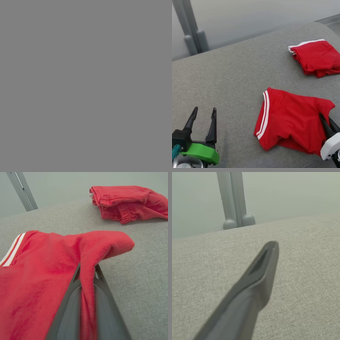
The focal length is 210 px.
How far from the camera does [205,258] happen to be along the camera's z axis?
0.321 m

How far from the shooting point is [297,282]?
0.836 ft

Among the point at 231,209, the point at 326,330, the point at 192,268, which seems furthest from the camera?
the point at 231,209

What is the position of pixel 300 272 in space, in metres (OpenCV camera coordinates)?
(0.059, 0.022, 0.269)

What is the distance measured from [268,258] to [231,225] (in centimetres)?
65.0

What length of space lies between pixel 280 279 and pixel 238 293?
0.188 metres

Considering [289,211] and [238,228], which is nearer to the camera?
[238,228]

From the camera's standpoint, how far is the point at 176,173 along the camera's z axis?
23.85 inches

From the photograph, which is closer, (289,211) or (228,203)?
(228,203)

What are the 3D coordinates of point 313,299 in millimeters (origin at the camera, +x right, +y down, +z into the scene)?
(66, 50, 231)

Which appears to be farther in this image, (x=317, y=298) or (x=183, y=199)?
(x=183, y=199)

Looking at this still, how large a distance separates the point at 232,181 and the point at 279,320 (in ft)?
1.781

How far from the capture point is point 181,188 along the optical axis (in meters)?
0.631

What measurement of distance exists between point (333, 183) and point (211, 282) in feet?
2.143

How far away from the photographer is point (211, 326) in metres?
0.071

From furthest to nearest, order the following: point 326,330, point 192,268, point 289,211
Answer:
point 289,211, point 192,268, point 326,330

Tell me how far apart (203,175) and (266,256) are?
23.45 inches

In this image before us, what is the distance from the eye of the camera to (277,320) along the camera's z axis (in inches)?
8.54

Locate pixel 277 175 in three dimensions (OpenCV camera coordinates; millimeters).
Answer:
(69, -273, 675)

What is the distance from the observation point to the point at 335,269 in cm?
26.4

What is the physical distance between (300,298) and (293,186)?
567 millimetres

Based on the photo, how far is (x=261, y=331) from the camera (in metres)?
0.210

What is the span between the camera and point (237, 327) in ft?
0.237
